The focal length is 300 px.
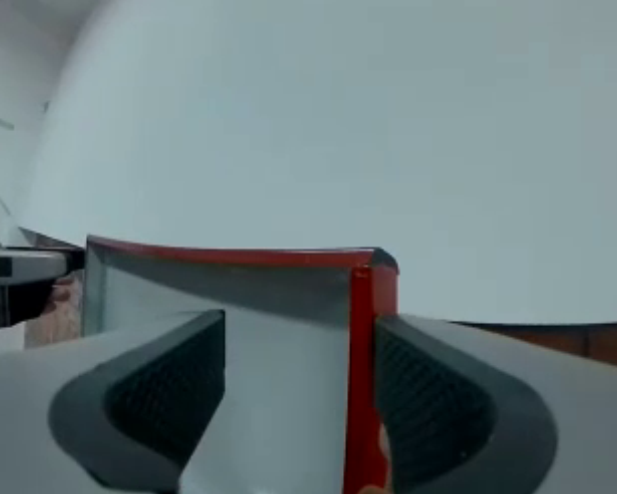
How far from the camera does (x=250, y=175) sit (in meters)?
0.329

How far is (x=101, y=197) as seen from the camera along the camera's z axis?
607 mm

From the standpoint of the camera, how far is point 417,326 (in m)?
0.106

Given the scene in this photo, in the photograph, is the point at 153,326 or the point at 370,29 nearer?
the point at 153,326

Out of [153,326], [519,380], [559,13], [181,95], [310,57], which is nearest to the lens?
[519,380]

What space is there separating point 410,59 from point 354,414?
0.263 m

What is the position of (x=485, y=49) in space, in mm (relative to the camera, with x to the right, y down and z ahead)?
(147, -150, 189)

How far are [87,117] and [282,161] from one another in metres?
0.949

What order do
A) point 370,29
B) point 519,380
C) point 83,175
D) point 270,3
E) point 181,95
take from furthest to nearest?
1. point 83,175
2. point 181,95
3. point 270,3
4. point 370,29
5. point 519,380

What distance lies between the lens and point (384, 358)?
11.4cm

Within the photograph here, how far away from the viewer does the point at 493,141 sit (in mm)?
192

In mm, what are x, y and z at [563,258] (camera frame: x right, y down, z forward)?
(162, 17, 168)

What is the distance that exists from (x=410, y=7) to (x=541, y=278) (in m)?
0.262

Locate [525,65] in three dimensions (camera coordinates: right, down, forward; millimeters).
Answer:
(169, -126, 173)

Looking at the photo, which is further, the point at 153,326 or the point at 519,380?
the point at 153,326

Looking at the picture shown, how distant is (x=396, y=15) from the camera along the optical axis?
0.761ft

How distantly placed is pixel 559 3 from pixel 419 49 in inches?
5.11

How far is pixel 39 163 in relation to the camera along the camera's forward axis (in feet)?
4.511

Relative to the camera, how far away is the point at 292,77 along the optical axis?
0.997 ft

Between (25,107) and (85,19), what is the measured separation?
88.5 centimetres

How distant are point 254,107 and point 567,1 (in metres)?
0.341

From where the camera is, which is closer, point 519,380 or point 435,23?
point 519,380

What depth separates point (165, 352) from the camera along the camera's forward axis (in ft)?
0.288
